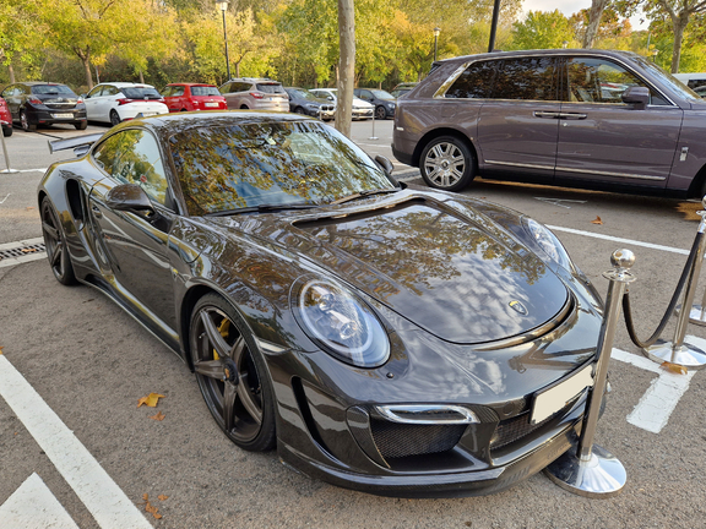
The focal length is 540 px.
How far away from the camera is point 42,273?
4532mm

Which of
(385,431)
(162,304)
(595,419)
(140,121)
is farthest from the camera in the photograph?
(140,121)

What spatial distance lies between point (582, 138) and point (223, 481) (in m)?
5.82

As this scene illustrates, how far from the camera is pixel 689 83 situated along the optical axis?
10124 mm

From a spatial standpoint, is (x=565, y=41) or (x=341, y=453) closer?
(x=341, y=453)

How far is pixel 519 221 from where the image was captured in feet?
10.4

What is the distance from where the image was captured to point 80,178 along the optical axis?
12.1 feet

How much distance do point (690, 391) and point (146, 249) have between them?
295 centimetres

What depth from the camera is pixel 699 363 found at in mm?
3141

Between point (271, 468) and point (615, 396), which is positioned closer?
point (271, 468)

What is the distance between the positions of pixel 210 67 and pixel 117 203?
128 ft

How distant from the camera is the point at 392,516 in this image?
2044 millimetres

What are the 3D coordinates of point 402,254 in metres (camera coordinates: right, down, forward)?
(0.22, -0.05, 2.47)

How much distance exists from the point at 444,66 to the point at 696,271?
207 inches

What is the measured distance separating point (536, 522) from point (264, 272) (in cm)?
140

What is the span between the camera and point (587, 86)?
21.4ft

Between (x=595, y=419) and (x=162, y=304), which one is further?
(x=162, y=304)

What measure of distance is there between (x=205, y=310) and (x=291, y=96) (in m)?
20.9

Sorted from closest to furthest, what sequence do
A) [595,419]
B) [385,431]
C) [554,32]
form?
[385,431], [595,419], [554,32]

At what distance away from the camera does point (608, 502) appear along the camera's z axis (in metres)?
2.13

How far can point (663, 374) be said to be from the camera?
3.06 meters

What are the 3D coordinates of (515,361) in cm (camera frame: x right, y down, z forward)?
(57, 35, 195)

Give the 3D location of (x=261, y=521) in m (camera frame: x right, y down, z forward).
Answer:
(-0.34, 0.95, 2.01)
